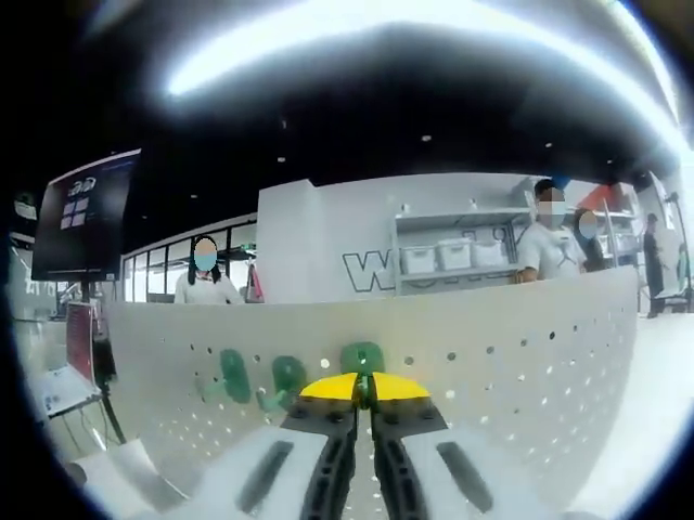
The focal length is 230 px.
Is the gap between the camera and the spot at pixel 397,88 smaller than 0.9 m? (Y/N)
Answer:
N
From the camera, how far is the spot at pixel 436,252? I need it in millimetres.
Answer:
Close to 2001 mm.
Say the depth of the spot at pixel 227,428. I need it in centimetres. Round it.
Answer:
Roughly 14 cm.
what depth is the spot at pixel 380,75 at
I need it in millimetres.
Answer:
1329 mm or so.
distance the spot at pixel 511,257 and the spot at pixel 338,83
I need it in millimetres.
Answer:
Roughly 2620 mm.
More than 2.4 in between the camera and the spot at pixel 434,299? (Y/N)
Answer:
Y
